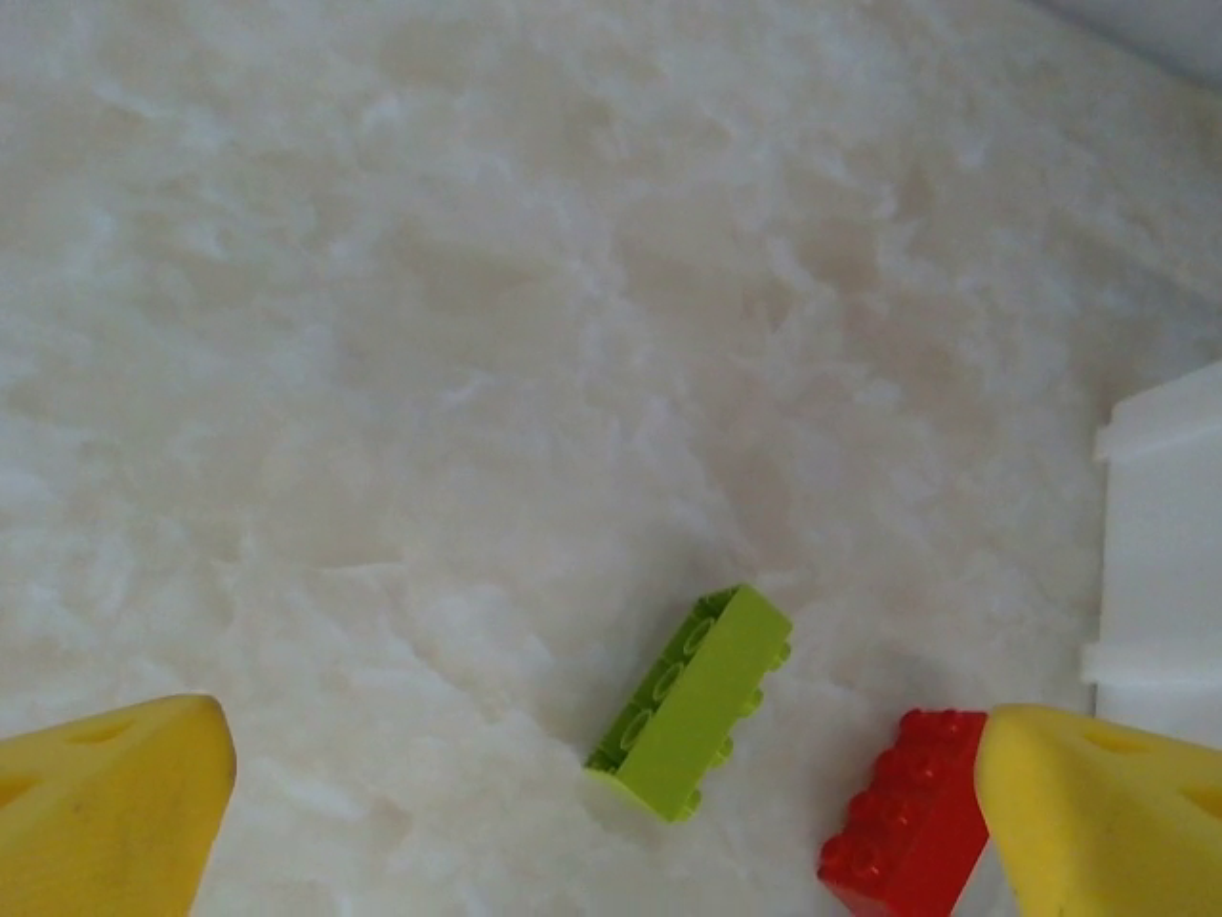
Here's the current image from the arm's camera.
1. Dragging a cursor across the photo from the left edge to the right edge, which would it pass first, the lime green lego located at column 669, row 736 or the red lego located at column 905, row 851?
A. the lime green lego
B. the red lego
A.
2. After a horizontal flip of the picture, would the lime green lego located at column 669, row 736 sit further to the right or left than the red lego located at column 905, row 851?
A. left
B. right
B.
